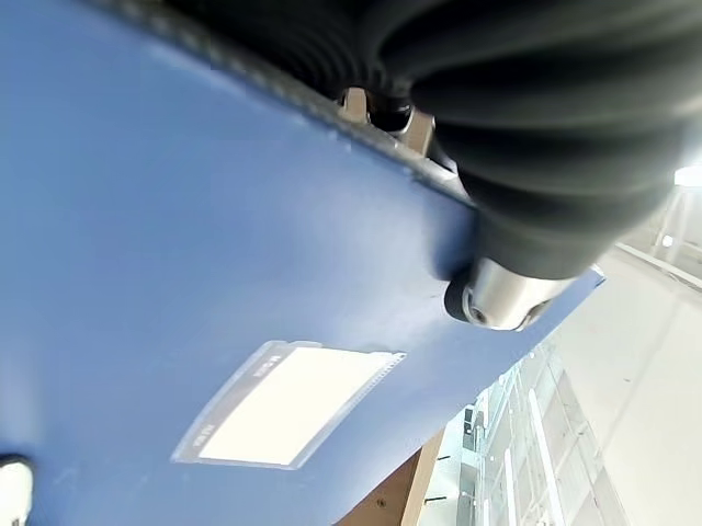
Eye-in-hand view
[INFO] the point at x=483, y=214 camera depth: 8.6 centimetres
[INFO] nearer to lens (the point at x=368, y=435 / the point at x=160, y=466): the point at x=160, y=466
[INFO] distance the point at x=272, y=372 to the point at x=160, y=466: 6.3 centimetres
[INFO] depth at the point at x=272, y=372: 11.0 centimetres
